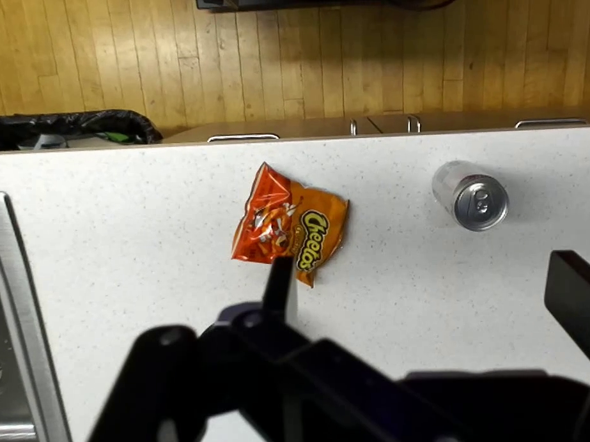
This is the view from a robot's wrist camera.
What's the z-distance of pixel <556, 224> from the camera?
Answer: 1.8ft
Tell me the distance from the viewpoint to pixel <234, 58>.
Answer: 4.6ft
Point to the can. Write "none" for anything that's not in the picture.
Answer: <472, 197>
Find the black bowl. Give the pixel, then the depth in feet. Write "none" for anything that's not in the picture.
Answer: none
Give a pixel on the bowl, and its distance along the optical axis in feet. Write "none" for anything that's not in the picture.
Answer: none
